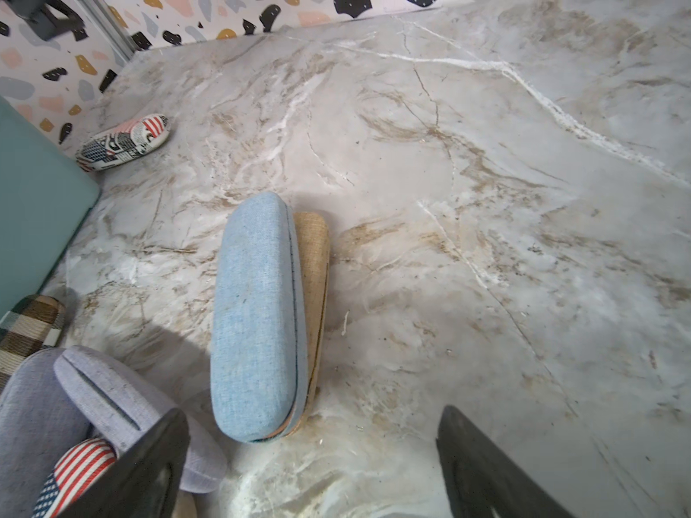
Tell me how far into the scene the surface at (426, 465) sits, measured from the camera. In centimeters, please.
18.0 centimeters
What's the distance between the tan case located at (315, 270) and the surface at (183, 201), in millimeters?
217 millimeters
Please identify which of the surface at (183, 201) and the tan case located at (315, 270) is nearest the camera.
The tan case located at (315, 270)
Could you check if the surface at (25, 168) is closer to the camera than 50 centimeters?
Yes
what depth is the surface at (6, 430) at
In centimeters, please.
18.1 centimeters
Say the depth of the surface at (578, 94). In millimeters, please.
273 millimeters
